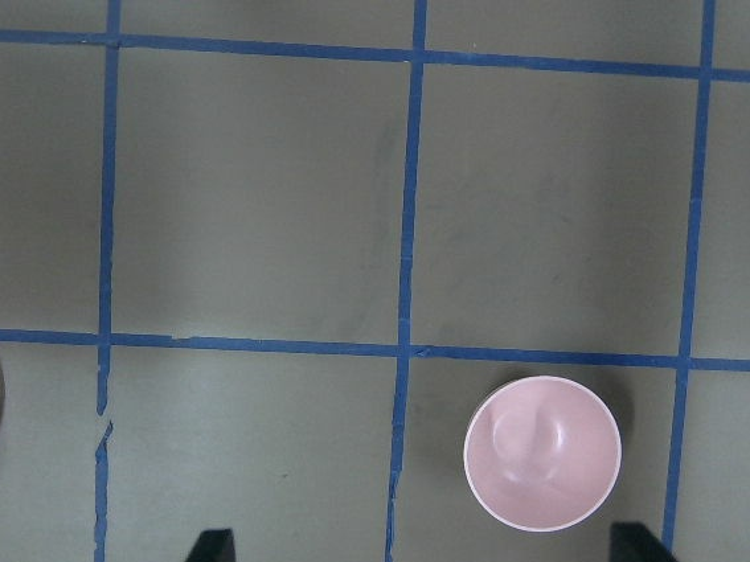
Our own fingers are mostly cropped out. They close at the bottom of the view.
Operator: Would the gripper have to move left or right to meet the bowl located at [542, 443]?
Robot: right
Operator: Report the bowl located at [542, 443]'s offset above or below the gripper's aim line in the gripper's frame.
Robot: 8.2 cm down
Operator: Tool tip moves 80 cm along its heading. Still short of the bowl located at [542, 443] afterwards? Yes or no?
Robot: no
